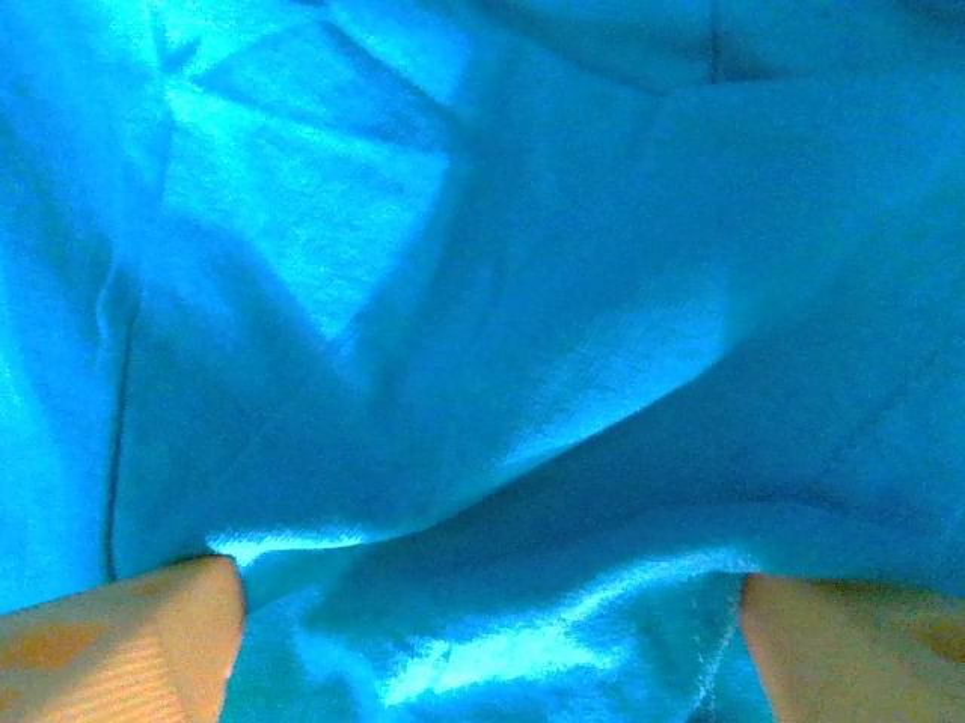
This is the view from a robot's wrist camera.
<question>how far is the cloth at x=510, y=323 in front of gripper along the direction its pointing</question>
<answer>Measured along the approach axis, the fingertips are short of the cloth at x=510, y=323 by 0.011 m.</answer>
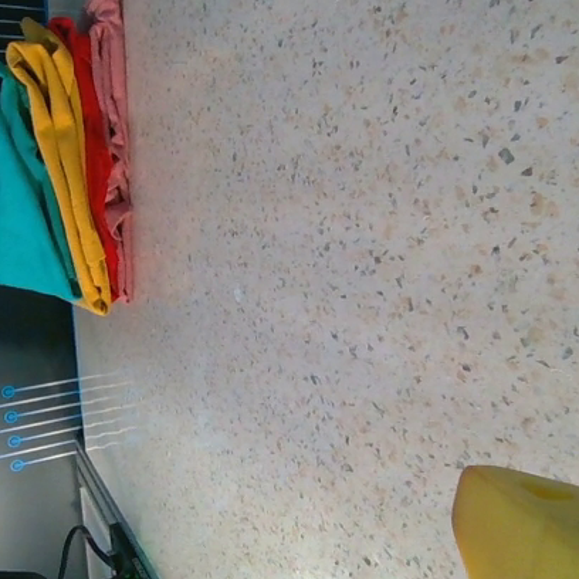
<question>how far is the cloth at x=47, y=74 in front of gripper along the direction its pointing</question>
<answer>Measured along the approach axis, the fingertips are short of the cloth at x=47, y=74 by 0.348 m.</answer>
